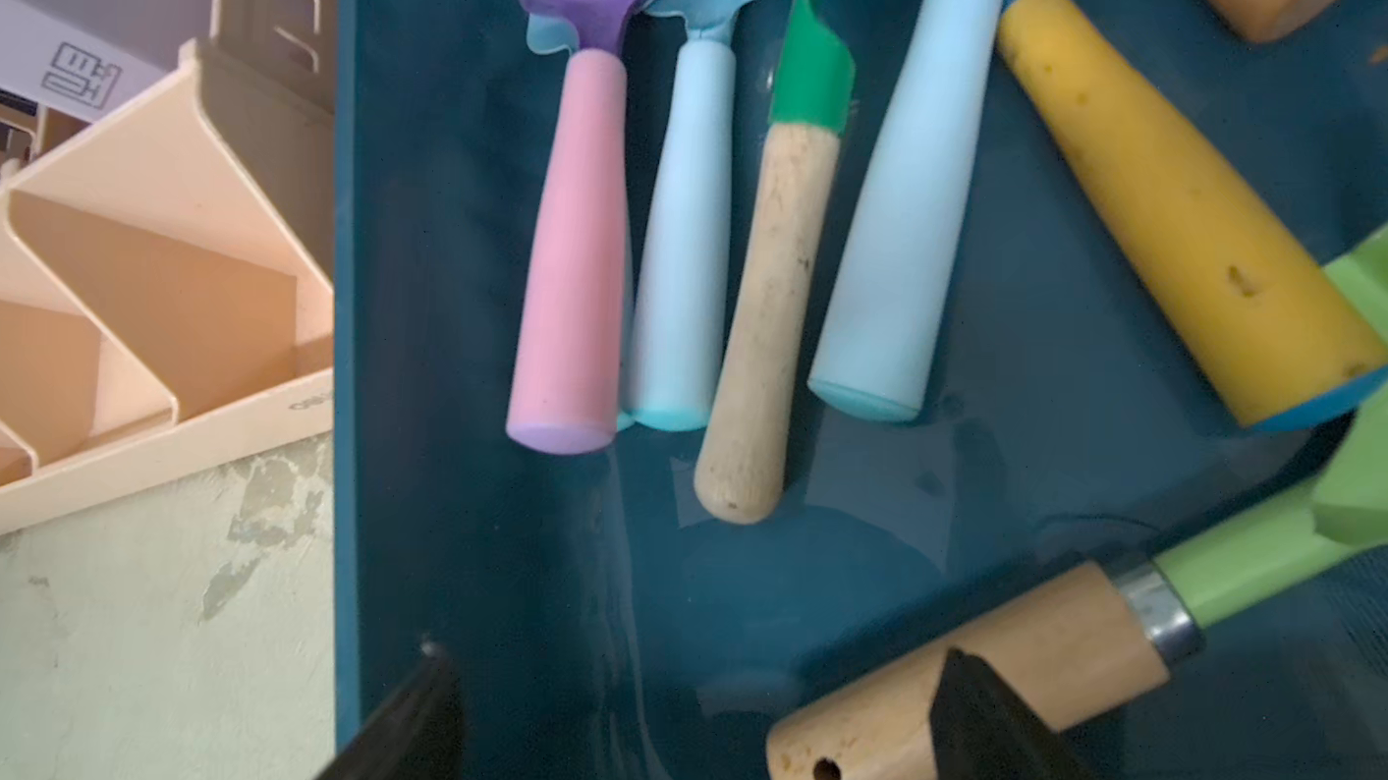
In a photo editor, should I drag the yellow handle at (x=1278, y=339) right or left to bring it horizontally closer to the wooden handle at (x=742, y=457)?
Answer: left
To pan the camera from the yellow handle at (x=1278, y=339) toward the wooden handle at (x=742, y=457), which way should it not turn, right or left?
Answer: right
